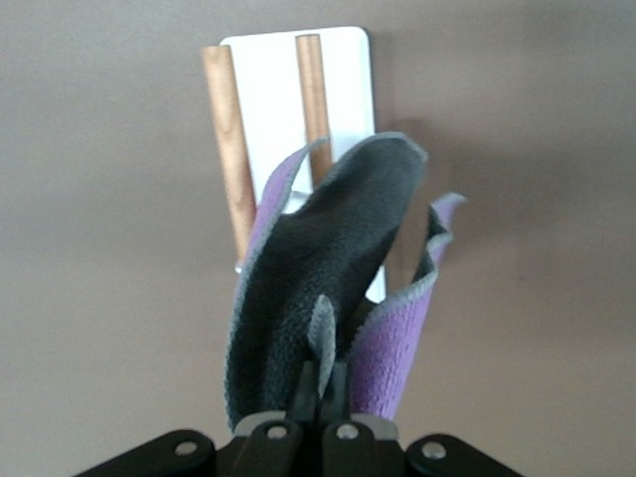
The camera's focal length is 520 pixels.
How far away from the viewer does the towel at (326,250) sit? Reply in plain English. The towel at (326,250) sits about 19.0 centimetres away.
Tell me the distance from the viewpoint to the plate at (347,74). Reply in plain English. Around 36.2 centimetres.
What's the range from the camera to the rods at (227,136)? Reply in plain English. Maybe 26.7 centimetres.
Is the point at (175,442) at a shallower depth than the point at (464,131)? yep
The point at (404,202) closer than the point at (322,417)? nope
